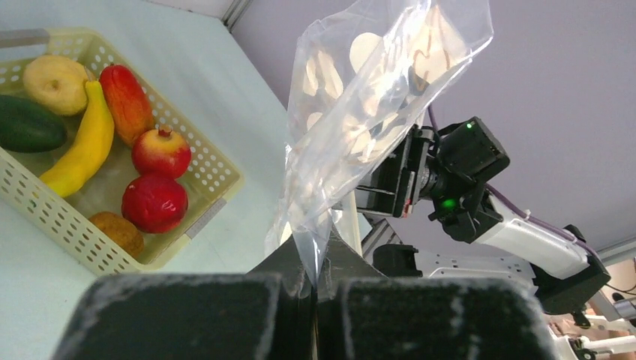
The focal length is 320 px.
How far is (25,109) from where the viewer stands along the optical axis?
0.337m

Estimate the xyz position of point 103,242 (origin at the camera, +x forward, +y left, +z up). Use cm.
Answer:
(30.8, 20.8, -6.0)

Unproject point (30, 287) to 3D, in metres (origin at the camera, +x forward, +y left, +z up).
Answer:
(0.307, 0.278, -0.103)

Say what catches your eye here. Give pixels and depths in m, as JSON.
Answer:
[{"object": "food", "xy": [154, 202], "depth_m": 0.371}, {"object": "basket", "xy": [218, 184], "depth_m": 0.490}]

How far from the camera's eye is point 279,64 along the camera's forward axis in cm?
90.3

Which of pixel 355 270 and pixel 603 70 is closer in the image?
pixel 355 270

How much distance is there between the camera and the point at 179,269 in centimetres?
41.8

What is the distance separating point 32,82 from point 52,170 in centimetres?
11.2

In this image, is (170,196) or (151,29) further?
(151,29)

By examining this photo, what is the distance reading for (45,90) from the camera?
1.198 ft

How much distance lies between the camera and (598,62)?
598 mm

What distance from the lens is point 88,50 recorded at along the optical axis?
43.5 centimetres

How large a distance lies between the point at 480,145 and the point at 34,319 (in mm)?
475

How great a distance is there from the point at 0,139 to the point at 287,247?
1.287 feet

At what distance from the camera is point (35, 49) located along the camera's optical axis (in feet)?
1.237

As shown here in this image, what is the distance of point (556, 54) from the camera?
62.1 centimetres

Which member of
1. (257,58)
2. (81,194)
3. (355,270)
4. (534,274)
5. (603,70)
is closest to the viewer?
(355,270)

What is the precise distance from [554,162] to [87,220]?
0.803 metres
